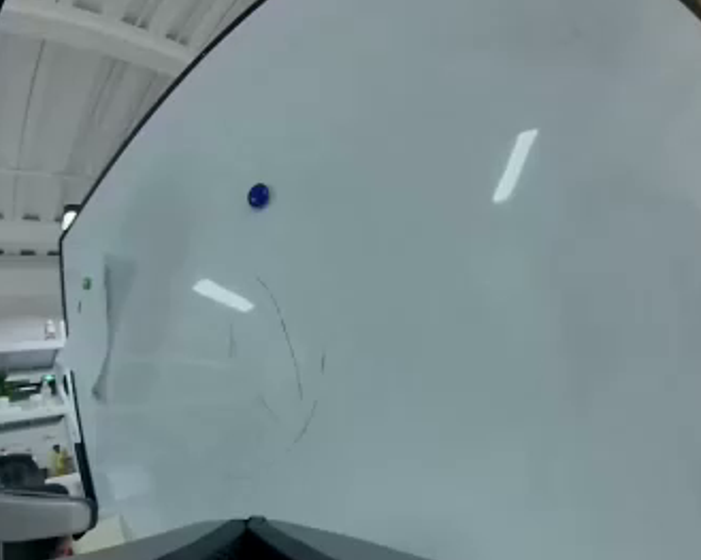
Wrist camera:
The camera depth at point (457, 448) is twenty-five centimetres.
As the crow flies, point (531, 314) to point (256, 175) is thirty-three centimetres.
In terms of distance to the camera, between point (256, 175) and point (531, 314) the larger belongs to point (256, 175).
The camera sees point (92, 154) at a depth of one hundred sixty-two centimetres.
The distance separating point (135, 514) and point (457, 448) is roughly fifty-three centimetres.
Going straight from point (122, 122) to point (203, 194) covers one hundred eighty-two centimetres.
Comparing point (122, 122) and point (203, 194), the smaller distance from the camera belongs to point (203, 194).
